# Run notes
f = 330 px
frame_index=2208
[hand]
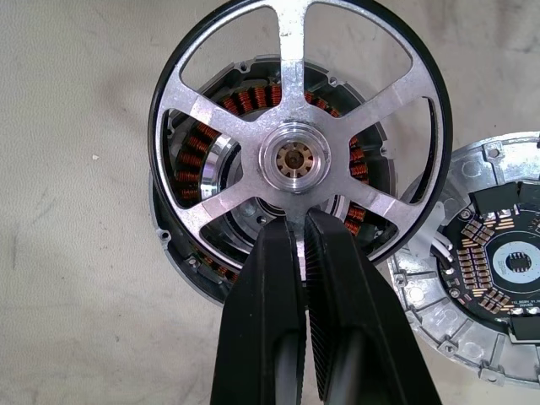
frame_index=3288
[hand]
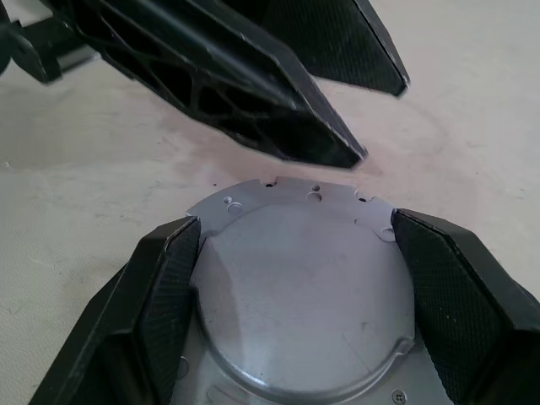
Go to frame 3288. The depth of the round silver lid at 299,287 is 8.8 cm.
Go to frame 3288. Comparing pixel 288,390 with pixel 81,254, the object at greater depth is pixel 81,254.
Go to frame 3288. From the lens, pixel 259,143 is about 8.6 cm away.
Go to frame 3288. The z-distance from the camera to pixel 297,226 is 10.3 cm.
